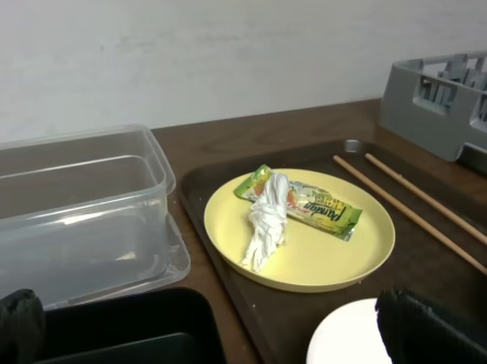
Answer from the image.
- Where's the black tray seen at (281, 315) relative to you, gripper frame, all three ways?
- 59 millimeters to the right / 147 millimeters down / 135 millimeters forward
